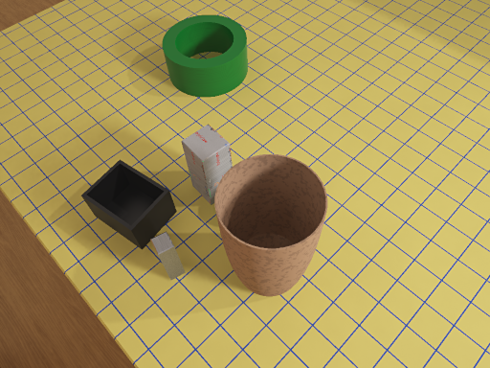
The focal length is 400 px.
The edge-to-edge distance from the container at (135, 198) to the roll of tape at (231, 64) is 149 millimeters.
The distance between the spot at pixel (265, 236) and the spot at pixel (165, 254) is 108 millimeters.
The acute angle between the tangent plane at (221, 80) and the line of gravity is 0°.
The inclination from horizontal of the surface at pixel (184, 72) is 90°.
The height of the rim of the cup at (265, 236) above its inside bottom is 116 millimeters.
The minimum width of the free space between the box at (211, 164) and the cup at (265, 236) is 51 millimeters.
